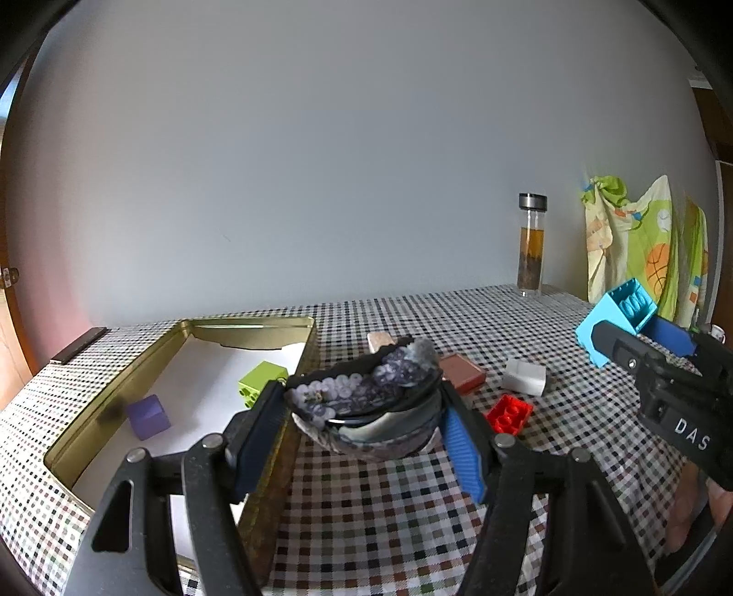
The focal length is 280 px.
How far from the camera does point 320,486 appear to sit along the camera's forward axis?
0.170 meters

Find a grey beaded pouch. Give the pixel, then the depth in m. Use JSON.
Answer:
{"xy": [367, 389], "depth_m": 0.097}

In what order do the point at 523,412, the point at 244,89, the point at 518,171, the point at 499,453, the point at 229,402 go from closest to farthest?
the point at 499,453 < the point at 523,412 < the point at 229,402 < the point at 244,89 < the point at 518,171

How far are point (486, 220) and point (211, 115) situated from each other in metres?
0.579

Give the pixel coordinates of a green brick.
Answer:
(261,379)

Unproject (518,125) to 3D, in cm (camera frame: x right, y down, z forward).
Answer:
(35.2, -41.4, 44.3)

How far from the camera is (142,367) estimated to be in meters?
0.237

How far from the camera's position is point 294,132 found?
406mm

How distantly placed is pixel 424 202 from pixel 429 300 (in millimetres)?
185

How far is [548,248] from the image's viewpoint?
1.844ft

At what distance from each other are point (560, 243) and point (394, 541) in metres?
0.724

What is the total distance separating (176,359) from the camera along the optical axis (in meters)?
0.296

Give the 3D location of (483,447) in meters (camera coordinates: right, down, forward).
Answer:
(0.036, 0.040, 0.070)

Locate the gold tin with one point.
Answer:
[115, 389]

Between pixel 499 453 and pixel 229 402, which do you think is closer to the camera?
pixel 499 453

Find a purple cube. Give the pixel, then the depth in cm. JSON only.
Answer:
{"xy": [147, 416], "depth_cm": 18.6}

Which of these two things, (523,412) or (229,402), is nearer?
(523,412)

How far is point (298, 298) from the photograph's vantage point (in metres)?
0.521

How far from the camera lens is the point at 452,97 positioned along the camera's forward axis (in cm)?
40.8

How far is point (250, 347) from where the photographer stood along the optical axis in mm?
342

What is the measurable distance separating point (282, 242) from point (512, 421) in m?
0.444
